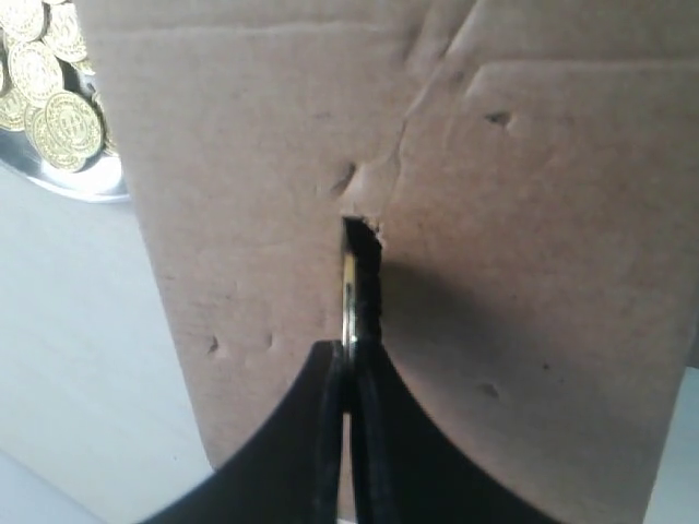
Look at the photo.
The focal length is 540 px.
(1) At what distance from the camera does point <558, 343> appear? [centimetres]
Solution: Approx. 11.8 cm
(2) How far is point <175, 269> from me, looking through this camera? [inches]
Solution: Approx. 5.9 in
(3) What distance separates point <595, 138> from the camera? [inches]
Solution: Approx. 3.8 in
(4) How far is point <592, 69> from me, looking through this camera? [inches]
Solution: Approx. 3.6 in
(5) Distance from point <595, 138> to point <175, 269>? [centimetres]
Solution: Approx. 11.0 cm
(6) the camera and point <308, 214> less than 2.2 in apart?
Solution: No
